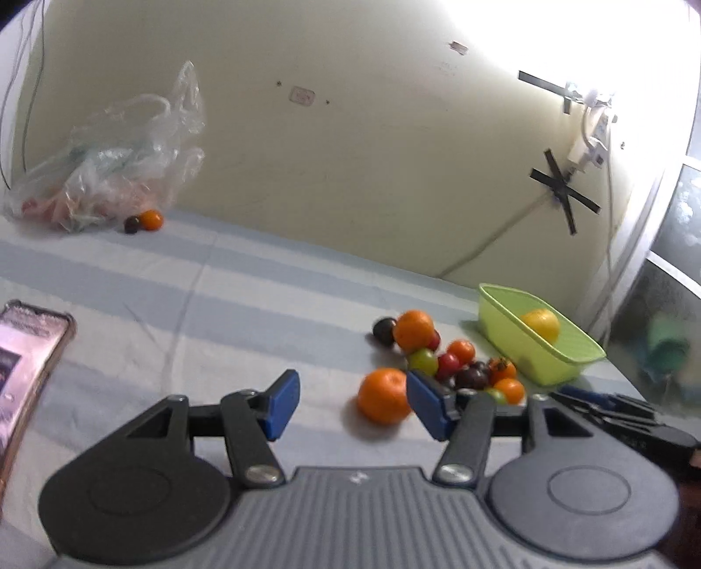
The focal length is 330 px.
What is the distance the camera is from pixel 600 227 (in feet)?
1.918

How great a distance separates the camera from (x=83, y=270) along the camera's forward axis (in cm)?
22.6

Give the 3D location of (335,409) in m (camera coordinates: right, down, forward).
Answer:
(-0.016, 0.074, 0.215)

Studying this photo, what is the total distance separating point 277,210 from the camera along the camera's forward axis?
47.5 cm

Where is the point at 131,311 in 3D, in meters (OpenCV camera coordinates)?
(-0.181, 0.008, 0.215)

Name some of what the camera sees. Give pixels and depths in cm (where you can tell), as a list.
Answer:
- cream wall [373, 153]: 45.5 cm
- phone [26, 363]
- clear crumpled plastic bag [118, 166]

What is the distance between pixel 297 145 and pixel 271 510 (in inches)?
18.53

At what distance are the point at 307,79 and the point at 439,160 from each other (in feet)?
0.783

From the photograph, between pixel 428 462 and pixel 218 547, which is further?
pixel 428 462

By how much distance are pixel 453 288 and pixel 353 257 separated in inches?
7.13

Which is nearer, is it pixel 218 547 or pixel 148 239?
pixel 218 547

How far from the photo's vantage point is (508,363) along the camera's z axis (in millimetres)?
288

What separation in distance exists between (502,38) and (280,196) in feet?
1.519

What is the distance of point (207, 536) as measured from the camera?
4.0cm

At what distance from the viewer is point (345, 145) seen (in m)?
0.442

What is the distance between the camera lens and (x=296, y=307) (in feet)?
1.025

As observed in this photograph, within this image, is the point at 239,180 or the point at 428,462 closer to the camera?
the point at 428,462

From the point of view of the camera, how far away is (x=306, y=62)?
367 mm
